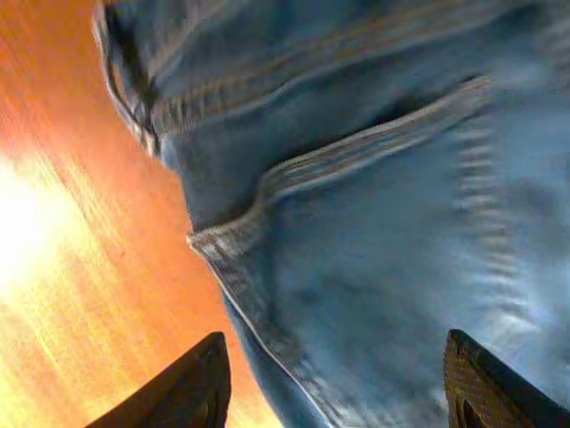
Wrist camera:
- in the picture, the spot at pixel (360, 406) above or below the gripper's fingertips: Below
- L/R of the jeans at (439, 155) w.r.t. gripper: Right
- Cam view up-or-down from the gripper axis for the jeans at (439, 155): Up
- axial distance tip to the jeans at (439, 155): 0.11 m
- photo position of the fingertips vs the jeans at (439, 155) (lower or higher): Lower
